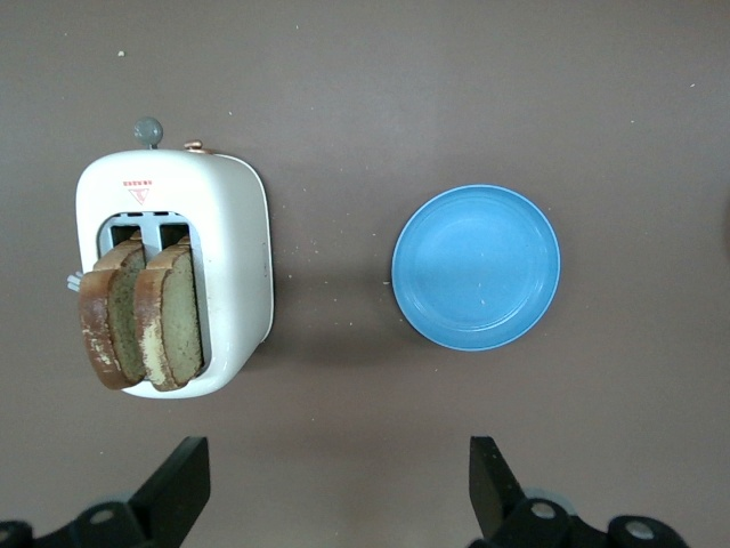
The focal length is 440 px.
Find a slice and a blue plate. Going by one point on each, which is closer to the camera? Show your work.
Slice: at (107, 285), depth: about 31.9 cm
Blue plate: at (477, 254), depth: about 53.3 cm
Compare the depths: 31.9 < 53.3
Answer: slice
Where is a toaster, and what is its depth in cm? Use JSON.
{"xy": [196, 193], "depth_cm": 36.4}
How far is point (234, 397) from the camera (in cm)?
57.7
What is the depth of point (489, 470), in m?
0.125
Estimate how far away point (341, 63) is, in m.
0.493
